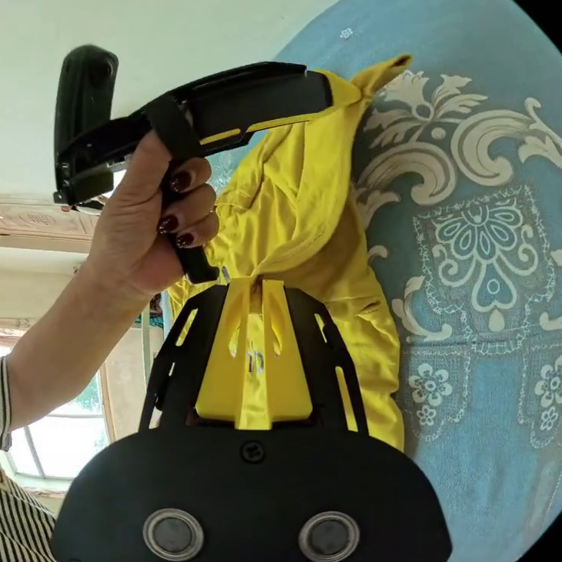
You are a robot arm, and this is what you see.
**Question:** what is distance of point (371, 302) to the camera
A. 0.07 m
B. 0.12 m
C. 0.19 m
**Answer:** C.

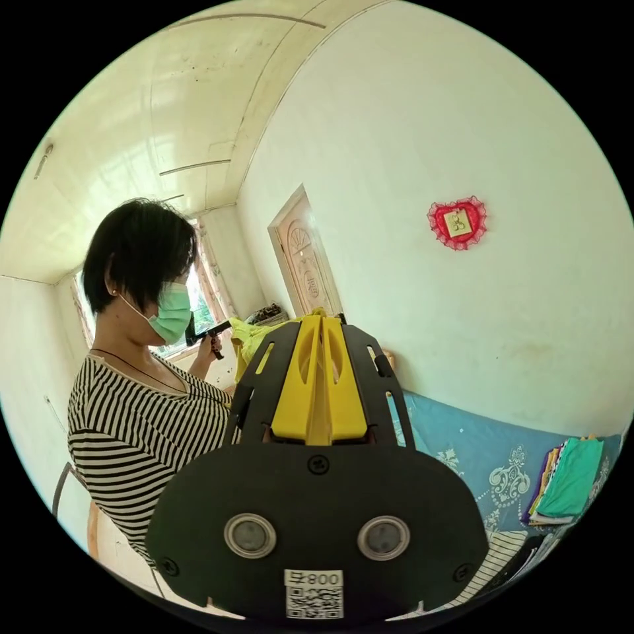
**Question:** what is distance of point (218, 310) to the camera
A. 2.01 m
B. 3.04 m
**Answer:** B.

